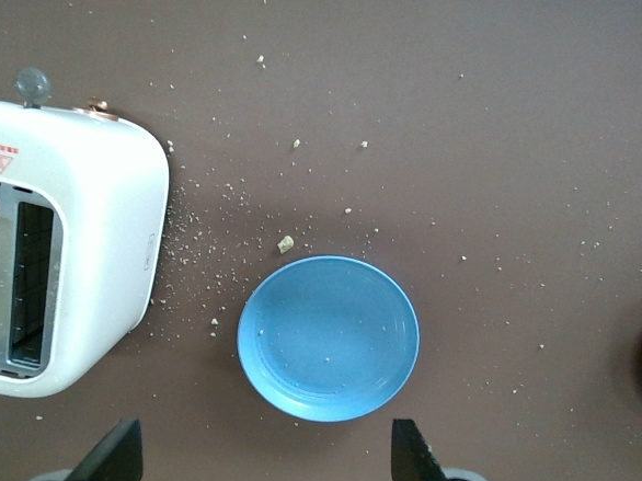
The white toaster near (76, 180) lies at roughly 11.2 in from the camera.
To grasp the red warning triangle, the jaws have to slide left.
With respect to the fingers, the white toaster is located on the left.
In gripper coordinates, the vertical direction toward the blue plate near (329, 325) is down.
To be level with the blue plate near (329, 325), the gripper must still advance 12.2 in.
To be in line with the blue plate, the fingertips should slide 1.9 in to the right.
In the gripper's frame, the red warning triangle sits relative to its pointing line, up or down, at 4.8 in up.
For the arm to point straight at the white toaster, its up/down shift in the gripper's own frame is 4.3 in up.
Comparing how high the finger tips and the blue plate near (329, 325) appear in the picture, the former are lower.
